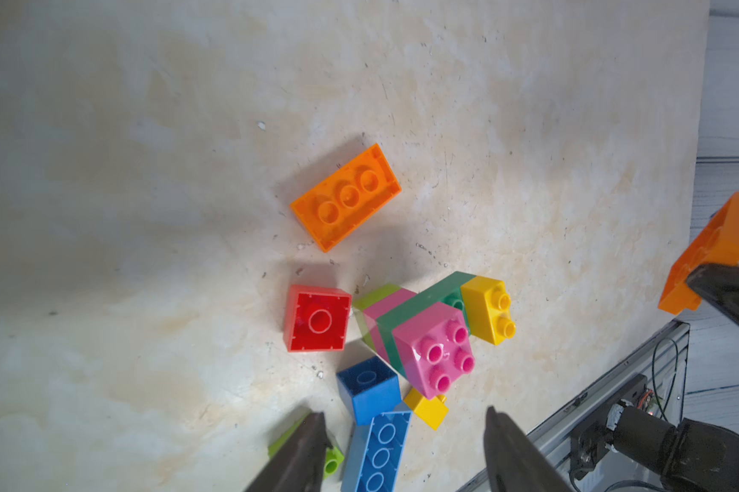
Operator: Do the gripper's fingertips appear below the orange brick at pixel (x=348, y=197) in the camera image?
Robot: Yes.
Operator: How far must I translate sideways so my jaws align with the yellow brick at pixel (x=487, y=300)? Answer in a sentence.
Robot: The lateral move that lines the hand up with the yellow brick at pixel (x=487, y=300) is 47 mm to the right.
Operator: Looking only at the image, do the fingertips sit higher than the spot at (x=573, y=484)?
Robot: Yes.
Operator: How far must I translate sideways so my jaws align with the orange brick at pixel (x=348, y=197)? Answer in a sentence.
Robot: The lateral move that lines the hand up with the orange brick at pixel (x=348, y=197) is 31 mm to the left.
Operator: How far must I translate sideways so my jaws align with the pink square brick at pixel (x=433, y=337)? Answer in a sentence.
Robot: The lateral move that lines the hand up with the pink square brick at pixel (x=433, y=337) is 16 mm to the right.
